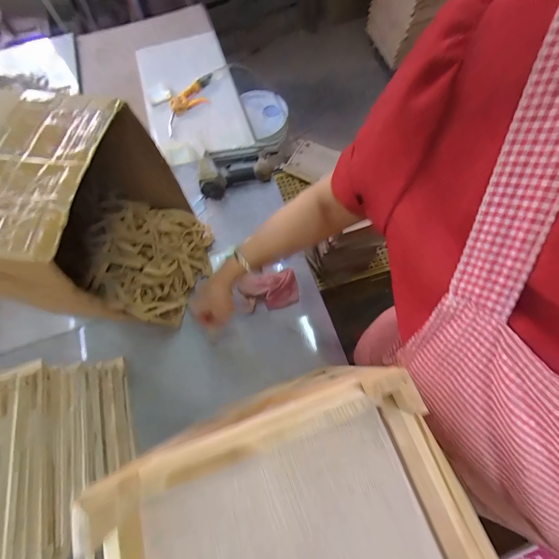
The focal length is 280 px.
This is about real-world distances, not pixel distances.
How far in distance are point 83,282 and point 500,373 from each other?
63.0 centimetres

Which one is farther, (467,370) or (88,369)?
(88,369)

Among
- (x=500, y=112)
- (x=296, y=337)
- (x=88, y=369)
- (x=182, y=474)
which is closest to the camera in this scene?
(x=500, y=112)

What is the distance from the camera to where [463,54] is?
16.1 cm

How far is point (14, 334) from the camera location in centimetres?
64.3

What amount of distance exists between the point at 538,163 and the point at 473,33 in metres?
0.082

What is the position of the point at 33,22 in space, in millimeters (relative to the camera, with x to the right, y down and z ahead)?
(-1521, -1584, 1737)

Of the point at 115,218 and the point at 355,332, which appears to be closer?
the point at 115,218

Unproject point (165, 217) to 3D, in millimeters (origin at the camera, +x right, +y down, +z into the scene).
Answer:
(-245, -135, 608)

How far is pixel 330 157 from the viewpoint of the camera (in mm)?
1242

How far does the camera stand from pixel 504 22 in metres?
0.149

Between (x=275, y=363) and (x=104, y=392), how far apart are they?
0.329 m

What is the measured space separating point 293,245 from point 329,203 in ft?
0.270

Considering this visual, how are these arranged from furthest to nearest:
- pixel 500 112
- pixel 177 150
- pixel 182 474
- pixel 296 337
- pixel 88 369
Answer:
1. pixel 177 150
2. pixel 296 337
3. pixel 88 369
4. pixel 182 474
5. pixel 500 112

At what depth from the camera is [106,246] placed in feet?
1.755

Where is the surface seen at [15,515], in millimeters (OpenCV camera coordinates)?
(-300, 269, 320)

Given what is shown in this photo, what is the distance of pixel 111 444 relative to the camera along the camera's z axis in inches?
19.30

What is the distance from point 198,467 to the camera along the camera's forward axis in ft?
0.599

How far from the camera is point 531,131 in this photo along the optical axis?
0.479 feet

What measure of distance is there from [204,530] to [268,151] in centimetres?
81.6

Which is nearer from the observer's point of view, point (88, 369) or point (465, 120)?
point (465, 120)

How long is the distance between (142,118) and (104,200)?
3.735ft

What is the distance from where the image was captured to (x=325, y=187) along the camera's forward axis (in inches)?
15.41
